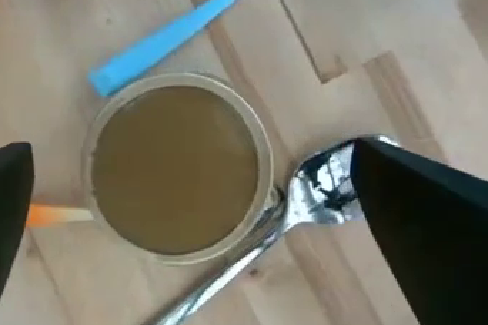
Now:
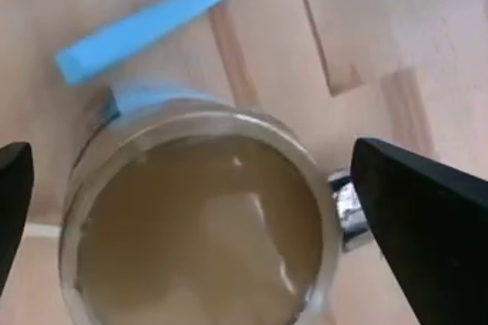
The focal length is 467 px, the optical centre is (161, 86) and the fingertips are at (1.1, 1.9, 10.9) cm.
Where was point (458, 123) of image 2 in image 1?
[445, 91]
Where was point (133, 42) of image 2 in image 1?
[148, 58]
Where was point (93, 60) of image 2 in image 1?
[119, 76]
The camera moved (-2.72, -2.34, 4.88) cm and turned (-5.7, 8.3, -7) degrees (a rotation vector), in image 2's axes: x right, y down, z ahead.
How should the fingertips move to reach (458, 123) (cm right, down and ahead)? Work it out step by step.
In image 1: (445, 91)
Lens distortion: small
Without the rotation = (445, 91) rotated by (5.7, -8.3, 7) degrees = (360, 74)
Shift in x = 360 − 458 = -98 px
Pixels from centre = 360 − 161 = 199 px
Depth = (focal length × move right − pixels from centre × move ahead) / shift = (467 × (-2.72) − 199 × 4.88) / (-98) = (-1270.24 − 971.12) / (-98) = -2241.36 / (-98) = 22.9 cm
Right of the camera ≈ 14.8 cm
Down from the camera ≈ 1.8 cm
Offset = (right, down, depth) − fingertips = (14.8, 1.8, 22.9) − (1.1, 1.9, 10.9) = (13.7, -0.1, 12.0) cm
Between the fingers? no
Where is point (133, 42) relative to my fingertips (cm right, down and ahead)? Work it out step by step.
In image 1: (148, 58)
Lens distortion: small
Without the rotation = (148, 58) rotated by (5.7, -8.3, 7) degrees = (86, 5)
Shift in x = 86 − 133 = -47 px
Pixels from centre = 86 − 161 = -75 px
Depth = (focal length × move right − pixels from centre × move ahead) / shift = (467 × (-2.72) − (-75) × 4.88) / (-47) = (-1270.24 − (-366)) / (-47) = -904.24 / (-47) = 19.2 cm
Right of the camera = (x − centre x) × depth / focal length = (133 − 161) × 19.2 / 467 = -1.2 cm
Down from the camera = (y − centre y) × depth / focal length = (42 − 86) × 19.2 / 467 = -1.8 cm
Offset = (right, down, depth) − fingertips = (-1.2, -1.8, 19.2) − (1.1, 1.9, 10.9) = (-2.3, -3.7, 8.3) cm
Between the fingers? no
